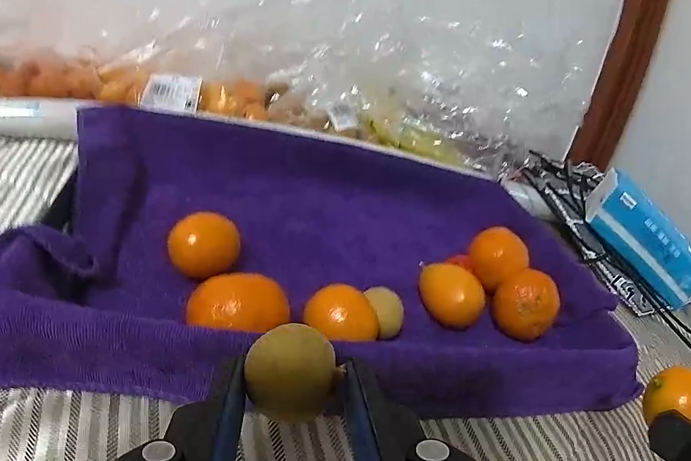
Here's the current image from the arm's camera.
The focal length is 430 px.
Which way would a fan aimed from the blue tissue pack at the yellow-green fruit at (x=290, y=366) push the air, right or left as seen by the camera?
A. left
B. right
A.
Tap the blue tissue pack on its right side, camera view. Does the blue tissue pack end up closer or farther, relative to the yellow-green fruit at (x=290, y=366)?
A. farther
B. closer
B.
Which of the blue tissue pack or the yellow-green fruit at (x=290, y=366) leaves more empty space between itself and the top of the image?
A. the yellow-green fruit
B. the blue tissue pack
A.
